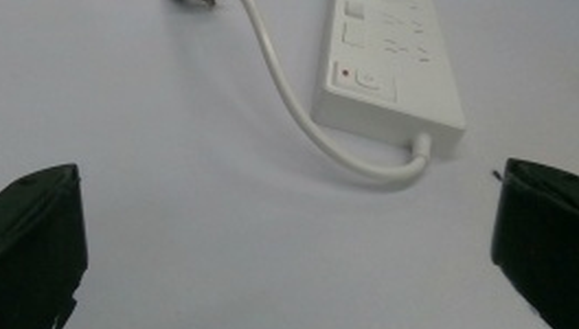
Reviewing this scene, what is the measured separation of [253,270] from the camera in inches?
7.91

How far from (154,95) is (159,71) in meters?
0.025

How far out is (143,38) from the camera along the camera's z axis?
1.022 feet

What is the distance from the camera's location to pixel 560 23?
1.760ft

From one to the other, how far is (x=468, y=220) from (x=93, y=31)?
25.6 cm

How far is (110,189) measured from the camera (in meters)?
0.211

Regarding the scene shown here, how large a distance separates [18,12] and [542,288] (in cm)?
33.2

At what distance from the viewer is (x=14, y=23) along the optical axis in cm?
28.9

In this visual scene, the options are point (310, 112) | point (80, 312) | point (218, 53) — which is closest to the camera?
point (80, 312)

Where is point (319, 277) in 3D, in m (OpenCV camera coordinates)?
(0.012, 0.048, 0.207)

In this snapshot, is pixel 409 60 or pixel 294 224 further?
pixel 409 60

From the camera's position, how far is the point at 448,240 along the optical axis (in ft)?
0.805

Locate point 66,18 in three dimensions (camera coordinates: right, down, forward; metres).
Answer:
(-0.151, -0.099, 0.306)

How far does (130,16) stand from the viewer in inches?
12.91

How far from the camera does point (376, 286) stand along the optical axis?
212 mm

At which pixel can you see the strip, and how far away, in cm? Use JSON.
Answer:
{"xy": [387, 58], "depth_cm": 31.9}

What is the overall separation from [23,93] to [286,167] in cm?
14.8
